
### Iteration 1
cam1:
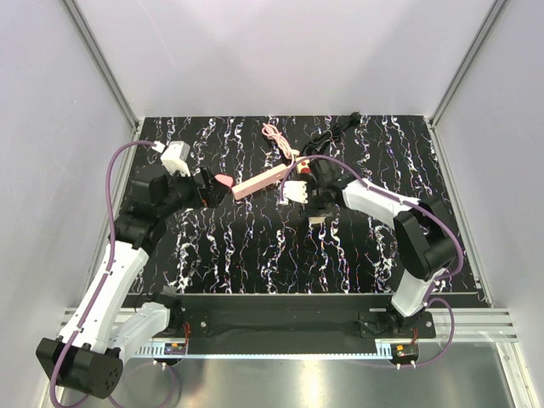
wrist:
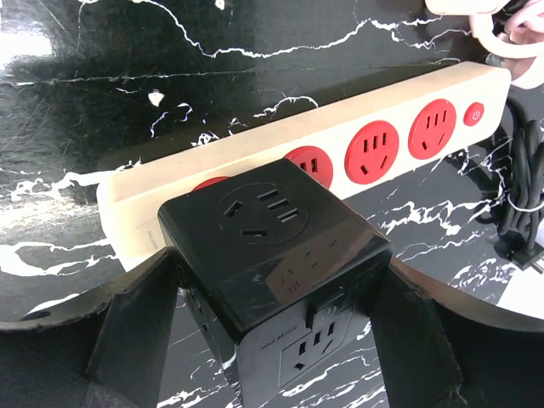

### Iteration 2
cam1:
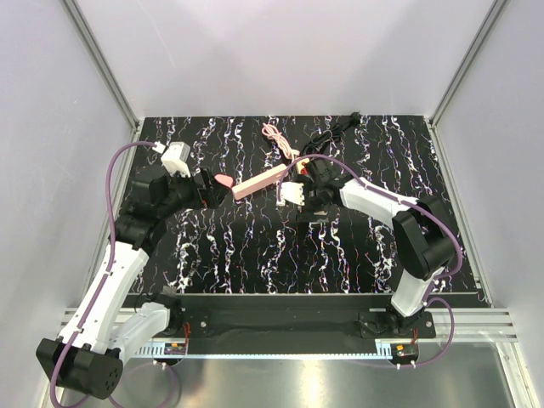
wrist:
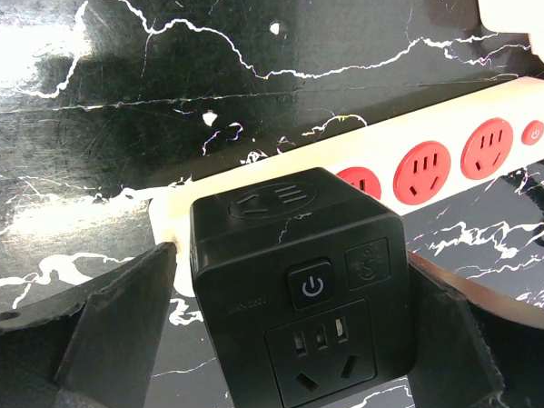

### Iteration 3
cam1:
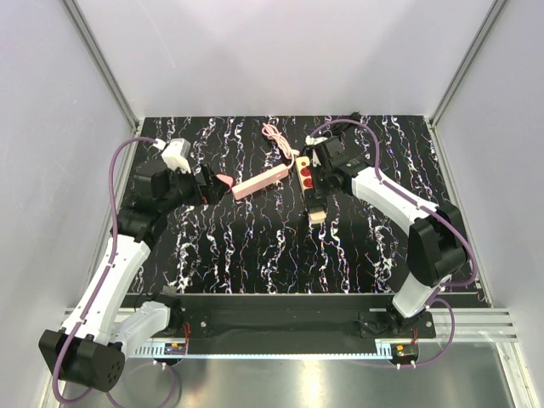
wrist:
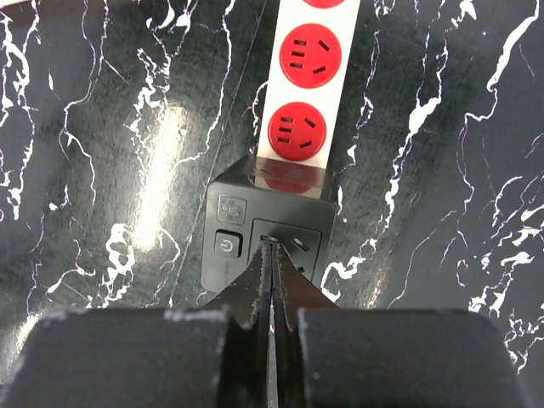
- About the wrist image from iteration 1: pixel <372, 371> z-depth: 40.5 cm
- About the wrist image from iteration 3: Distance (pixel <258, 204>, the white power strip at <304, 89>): 9.6 cm
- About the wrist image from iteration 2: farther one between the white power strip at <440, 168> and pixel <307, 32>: The white power strip at <440, 168>
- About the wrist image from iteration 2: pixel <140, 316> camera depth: 11.4 cm
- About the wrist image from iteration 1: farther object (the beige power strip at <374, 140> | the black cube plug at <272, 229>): The beige power strip
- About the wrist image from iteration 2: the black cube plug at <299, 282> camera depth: 9.2 cm
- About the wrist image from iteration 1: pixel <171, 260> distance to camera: 12.9 cm
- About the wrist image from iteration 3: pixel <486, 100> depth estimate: 22.6 cm
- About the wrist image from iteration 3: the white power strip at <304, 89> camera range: 20.3 cm
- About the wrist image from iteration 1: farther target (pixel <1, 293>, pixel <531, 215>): Pixel <531, 215>
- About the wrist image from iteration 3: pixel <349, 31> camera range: 19.3 cm
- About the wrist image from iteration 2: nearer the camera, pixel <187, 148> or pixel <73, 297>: Pixel <73, 297>
